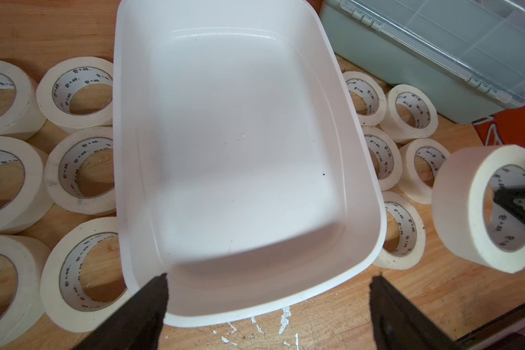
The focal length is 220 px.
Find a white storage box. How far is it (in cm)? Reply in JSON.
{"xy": [250, 202], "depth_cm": 34.9}
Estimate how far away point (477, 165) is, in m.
0.23
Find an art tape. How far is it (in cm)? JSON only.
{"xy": [19, 117], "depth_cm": 29.2}
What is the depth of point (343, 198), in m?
0.37
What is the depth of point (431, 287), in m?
0.37
